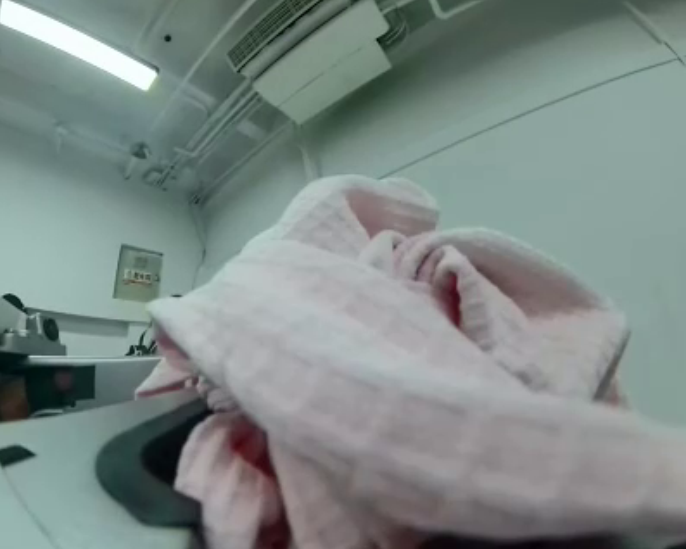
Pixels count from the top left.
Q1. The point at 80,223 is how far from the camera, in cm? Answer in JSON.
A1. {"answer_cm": 175.3}

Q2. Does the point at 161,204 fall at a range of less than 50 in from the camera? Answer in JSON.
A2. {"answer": false}

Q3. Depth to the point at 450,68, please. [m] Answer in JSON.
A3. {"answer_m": 1.475}

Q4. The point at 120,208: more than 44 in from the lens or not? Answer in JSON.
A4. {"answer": true}

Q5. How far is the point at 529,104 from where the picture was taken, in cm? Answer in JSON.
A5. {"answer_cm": 116.6}

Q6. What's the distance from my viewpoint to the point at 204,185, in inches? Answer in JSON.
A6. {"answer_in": 109.4}

